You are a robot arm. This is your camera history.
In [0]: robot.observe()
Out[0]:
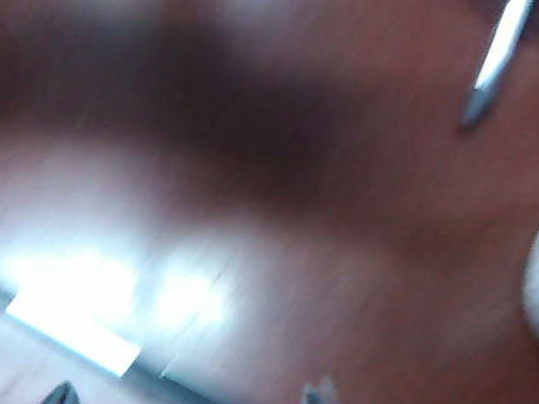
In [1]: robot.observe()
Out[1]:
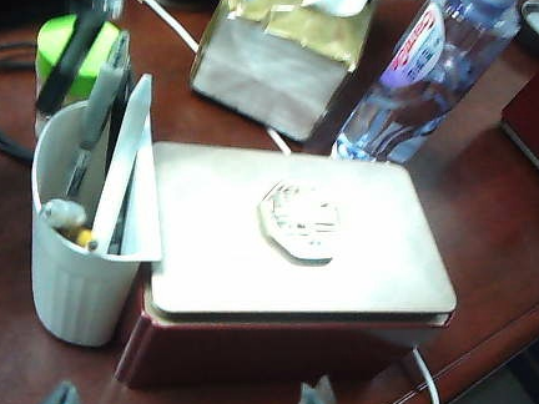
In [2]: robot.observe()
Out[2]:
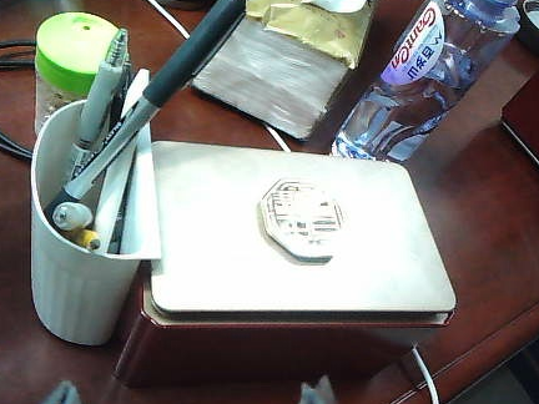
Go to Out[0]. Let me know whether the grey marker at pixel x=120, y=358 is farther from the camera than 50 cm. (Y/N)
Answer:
N.
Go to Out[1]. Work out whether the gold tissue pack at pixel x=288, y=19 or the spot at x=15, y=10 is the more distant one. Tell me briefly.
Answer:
The gold tissue pack at pixel x=288, y=19 is farther.
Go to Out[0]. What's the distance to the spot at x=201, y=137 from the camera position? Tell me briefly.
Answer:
Close to 26.2 cm.
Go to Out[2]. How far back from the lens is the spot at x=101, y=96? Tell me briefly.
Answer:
Its depth is about 25.4 cm.
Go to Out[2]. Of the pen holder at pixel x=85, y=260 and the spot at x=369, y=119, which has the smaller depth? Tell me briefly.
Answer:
Looks like the pen holder at pixel x=85, y=260.
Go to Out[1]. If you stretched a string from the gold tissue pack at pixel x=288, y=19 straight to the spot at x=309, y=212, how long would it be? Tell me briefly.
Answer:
They're about 16.6 cm apart.
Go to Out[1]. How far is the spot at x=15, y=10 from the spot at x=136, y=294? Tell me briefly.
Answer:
~12.4 cm
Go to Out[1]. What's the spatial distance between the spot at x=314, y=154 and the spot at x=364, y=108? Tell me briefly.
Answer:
Estimated: 5.7 cm.
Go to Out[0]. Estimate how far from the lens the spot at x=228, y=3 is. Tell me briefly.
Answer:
29.5 cm, roughly.
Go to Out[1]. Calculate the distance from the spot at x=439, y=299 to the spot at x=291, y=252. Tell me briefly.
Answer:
Somewhere around 7.9 cm.
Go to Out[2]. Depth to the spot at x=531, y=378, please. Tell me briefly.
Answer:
It's roughly 130.3 cm from the lens.
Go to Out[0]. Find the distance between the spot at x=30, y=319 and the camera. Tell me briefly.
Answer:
The spot at x=30, y=319 sits about 22.5 cm away.
